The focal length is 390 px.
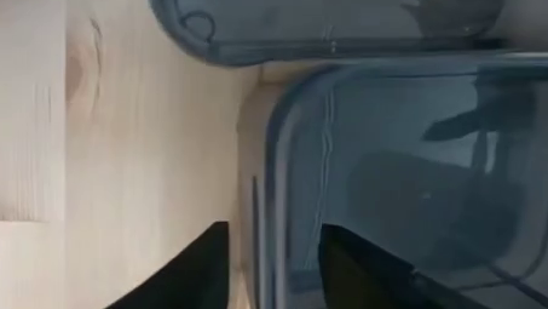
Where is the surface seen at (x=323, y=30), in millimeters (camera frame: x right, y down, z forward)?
(25, -63, 205)

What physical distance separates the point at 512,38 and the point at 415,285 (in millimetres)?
222

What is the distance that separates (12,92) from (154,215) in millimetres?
87

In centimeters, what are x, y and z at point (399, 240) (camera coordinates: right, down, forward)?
(7.2, 5.0, 23.0)

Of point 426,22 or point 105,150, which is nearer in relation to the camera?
point 105,150

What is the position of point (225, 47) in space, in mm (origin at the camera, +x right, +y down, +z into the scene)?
(-24, -52, 193)

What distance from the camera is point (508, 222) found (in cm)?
24.4

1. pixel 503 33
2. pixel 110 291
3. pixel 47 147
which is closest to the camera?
pixel 47 147

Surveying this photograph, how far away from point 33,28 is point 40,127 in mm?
44

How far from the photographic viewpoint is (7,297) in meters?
0.19

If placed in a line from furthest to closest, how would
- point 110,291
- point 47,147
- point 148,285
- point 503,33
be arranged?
point 503,33 → point 110,291 → point 47,147 → point 148,285

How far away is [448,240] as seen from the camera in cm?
23.7

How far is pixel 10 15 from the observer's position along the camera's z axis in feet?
0.54

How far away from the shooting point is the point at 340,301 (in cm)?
8.9

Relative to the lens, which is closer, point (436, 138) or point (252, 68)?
point (252, 68)

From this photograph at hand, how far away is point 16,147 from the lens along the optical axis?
0.17 meters

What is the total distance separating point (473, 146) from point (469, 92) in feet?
0.10

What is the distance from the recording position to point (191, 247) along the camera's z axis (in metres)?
0.08

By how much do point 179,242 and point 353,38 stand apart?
14.2 cm

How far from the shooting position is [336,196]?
21.3cm

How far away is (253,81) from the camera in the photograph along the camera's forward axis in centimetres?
20.0

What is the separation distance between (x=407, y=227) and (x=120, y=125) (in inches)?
6.55

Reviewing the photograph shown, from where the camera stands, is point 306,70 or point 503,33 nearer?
point 306,70
